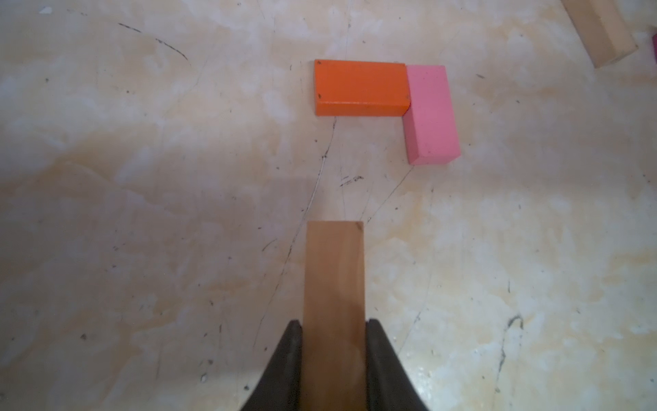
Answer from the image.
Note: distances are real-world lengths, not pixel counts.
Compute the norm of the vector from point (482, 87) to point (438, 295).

Close to 148 millimeters.

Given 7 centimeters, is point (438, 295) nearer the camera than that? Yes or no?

No.

